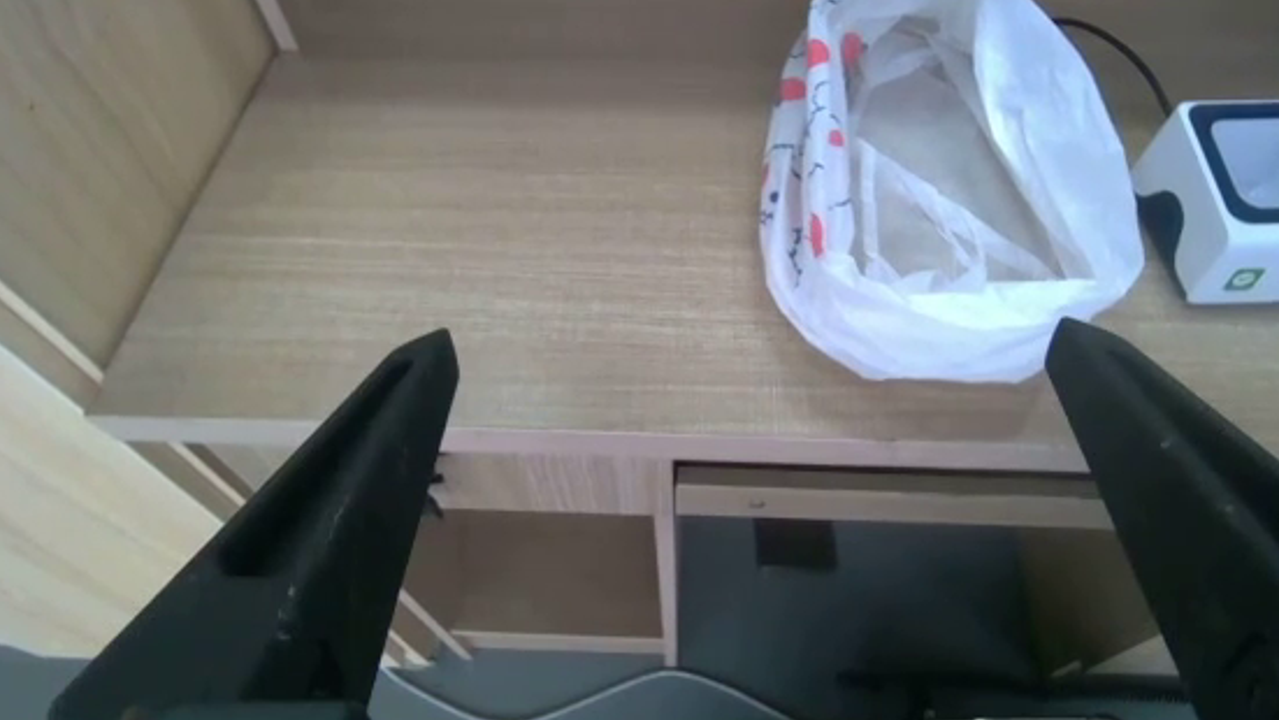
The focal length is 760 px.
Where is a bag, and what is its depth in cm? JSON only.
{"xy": [943, 184], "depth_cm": 50.1}
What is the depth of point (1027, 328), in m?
0.353
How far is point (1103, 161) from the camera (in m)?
0.433
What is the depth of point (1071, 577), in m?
0.942
